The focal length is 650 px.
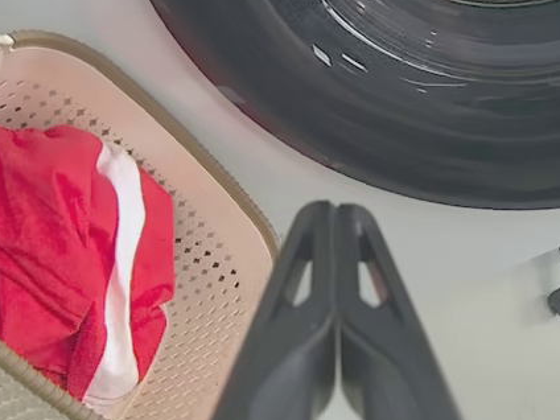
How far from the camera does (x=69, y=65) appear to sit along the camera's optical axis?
19.24 inches

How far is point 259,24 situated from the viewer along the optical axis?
40.8 centimetres

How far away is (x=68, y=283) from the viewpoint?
43.6 centimetres

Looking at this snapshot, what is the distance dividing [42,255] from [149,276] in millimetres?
87

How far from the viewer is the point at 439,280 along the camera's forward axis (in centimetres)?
59.2

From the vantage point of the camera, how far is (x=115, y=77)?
1.648ft

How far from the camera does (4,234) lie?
1.406ft

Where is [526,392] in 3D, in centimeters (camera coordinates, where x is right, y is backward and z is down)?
(39.0, -104.9, 28.9)

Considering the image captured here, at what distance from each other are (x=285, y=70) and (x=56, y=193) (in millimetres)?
167

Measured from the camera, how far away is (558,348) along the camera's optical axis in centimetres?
120.9

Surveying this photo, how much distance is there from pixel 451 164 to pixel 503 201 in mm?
47

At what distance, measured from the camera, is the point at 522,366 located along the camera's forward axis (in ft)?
3.550

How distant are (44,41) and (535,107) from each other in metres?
0.345

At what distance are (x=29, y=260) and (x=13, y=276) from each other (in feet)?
0.042

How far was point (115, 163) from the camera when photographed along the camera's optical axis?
505mm

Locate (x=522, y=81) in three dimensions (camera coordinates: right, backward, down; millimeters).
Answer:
(159, -409, -82)

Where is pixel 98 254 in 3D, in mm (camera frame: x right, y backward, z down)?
(-125, -472, 31)

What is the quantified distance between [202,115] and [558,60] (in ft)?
0.888
